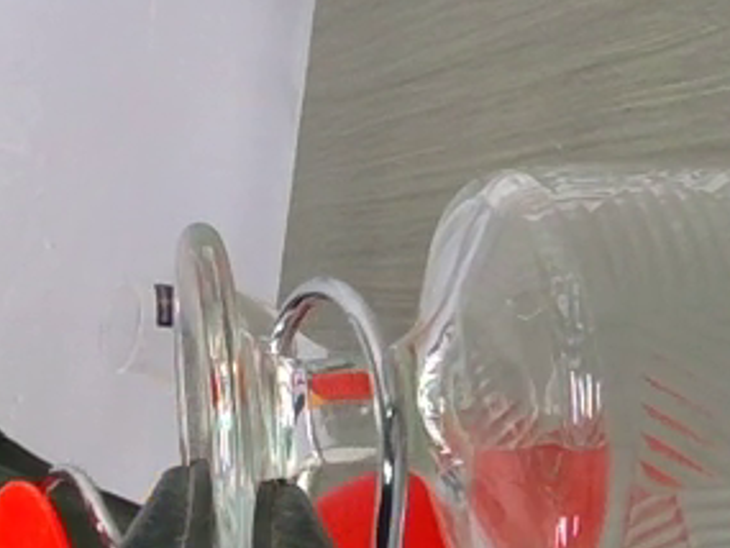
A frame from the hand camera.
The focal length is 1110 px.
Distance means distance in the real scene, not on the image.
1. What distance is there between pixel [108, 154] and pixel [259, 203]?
13.7 cm.
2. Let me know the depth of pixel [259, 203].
92.8 cm.
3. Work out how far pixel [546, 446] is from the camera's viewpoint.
14.1 cm.
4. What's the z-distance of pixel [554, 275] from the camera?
14.8 cm.
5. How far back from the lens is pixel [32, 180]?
81.6 cm.
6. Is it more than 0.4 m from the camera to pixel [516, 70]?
Yes.
